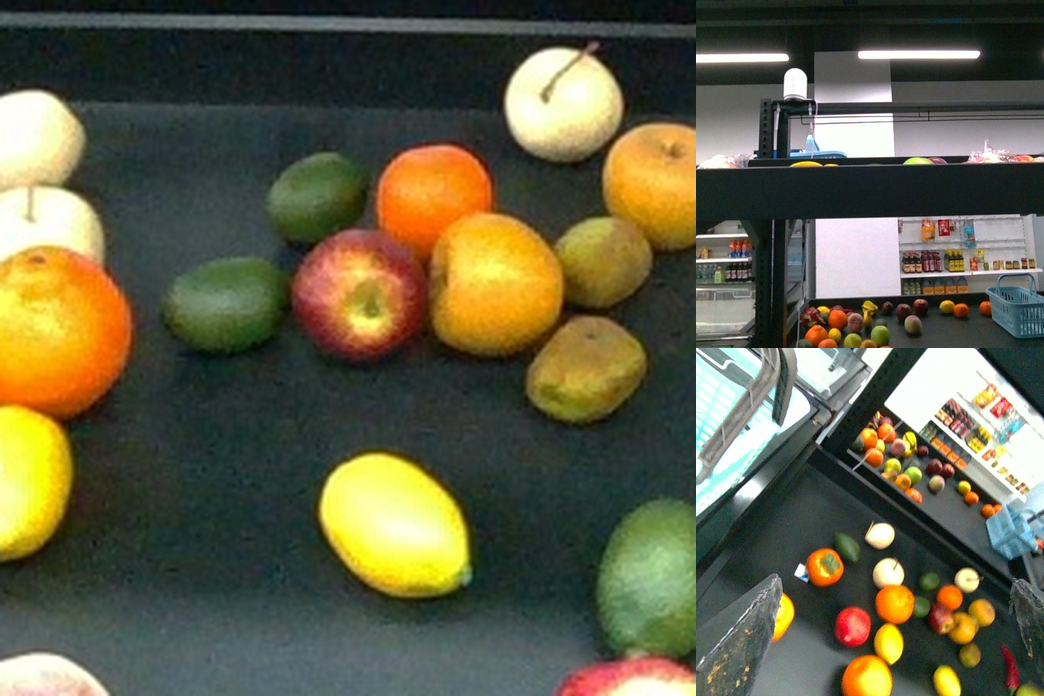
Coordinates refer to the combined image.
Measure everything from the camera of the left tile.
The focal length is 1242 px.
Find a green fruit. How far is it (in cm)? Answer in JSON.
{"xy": [660, 576], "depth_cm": 57.1}
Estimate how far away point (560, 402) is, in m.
0.71
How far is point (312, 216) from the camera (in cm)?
86.1
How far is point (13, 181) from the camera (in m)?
0.90
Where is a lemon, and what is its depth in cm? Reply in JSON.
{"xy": [396, 529], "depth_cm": 60.2}
